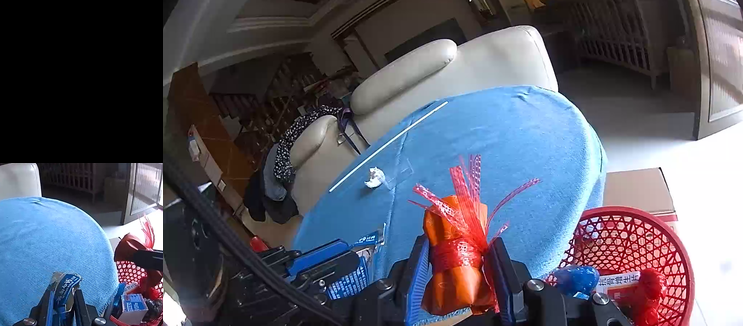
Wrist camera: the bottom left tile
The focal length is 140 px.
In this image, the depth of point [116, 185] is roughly 185.5cm.
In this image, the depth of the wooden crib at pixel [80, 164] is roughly 181.2cm.
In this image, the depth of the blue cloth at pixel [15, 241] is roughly 38.1cm.
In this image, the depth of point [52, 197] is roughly 225.3cm.
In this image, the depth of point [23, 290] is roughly 25.7cm.
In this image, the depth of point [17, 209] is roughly 56.3cm.
